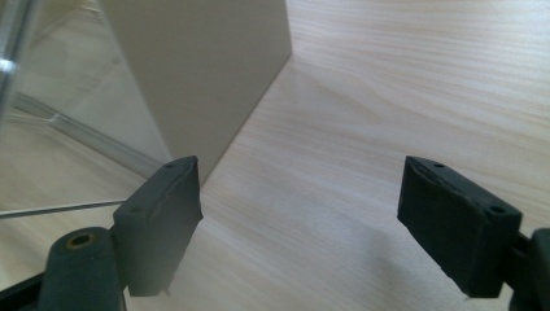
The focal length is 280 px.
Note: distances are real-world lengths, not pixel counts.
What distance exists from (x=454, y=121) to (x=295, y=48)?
0.379 feet

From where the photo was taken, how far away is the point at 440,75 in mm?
172

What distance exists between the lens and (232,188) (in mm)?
158

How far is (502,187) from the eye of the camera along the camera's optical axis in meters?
0.133

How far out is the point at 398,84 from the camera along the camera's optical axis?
17.4 cm

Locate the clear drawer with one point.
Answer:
(52,130)

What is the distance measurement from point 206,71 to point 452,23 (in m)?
0.173

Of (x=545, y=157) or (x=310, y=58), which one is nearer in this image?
(x=545, y=157)

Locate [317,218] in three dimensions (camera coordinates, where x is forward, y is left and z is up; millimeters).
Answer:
(141, -21, -32)

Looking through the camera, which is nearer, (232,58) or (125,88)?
(232,58)

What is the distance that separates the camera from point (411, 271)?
123 millimetres

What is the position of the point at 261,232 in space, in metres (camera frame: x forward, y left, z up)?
(0.143, 0.007, -0.039)

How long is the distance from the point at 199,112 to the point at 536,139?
17.0 centimetres

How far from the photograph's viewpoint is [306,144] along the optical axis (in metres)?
0.164

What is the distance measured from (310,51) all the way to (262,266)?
148 millimetres

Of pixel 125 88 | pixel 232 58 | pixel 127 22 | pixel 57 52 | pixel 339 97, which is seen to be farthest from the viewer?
pixel 57 52

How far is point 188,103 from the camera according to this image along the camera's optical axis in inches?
5.09

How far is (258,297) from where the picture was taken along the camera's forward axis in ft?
0.420
